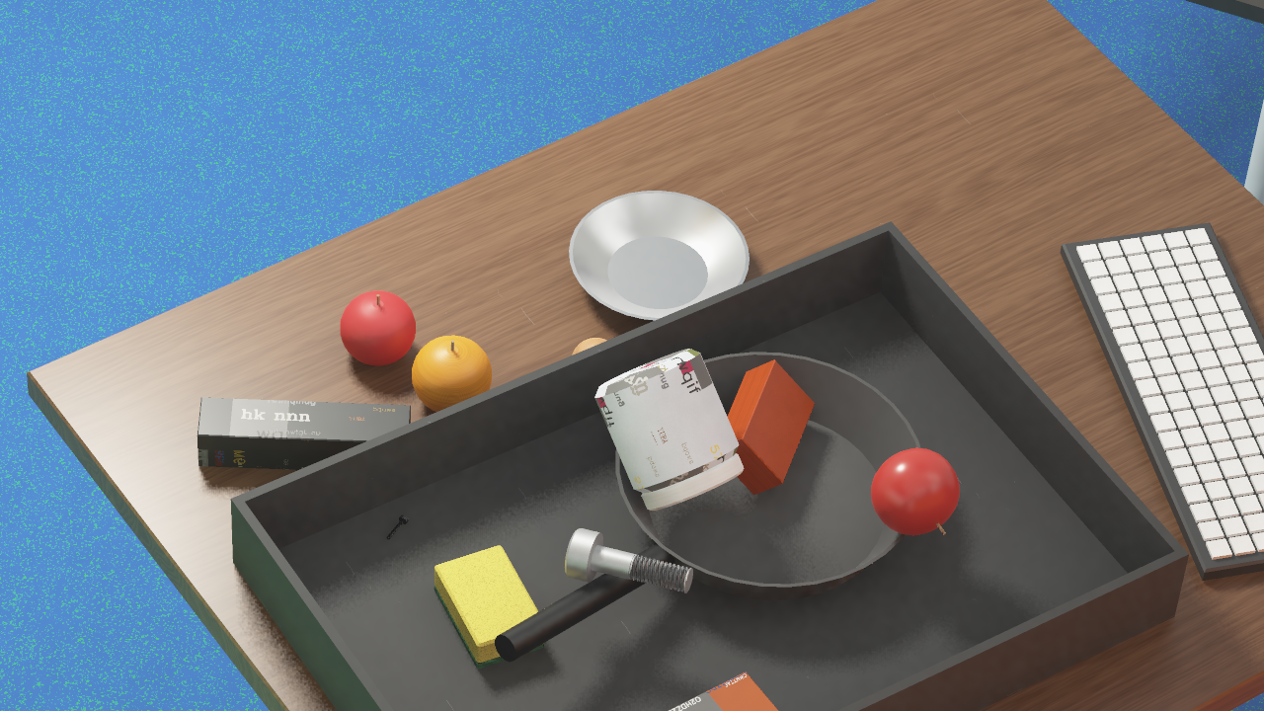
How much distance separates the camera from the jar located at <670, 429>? Approximately 3.11 m.
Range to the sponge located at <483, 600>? Approximately 3.10 m.
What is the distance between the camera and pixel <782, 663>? Approximately 3.11 m.
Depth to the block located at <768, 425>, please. Approximately 3.21 m.
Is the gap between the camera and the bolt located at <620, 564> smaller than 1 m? No.
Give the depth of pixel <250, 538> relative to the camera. Approximately 3.10 m.
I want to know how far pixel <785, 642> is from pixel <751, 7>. Approximately 1.50 m.
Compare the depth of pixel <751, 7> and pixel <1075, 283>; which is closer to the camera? Pixel <1075, 283>.
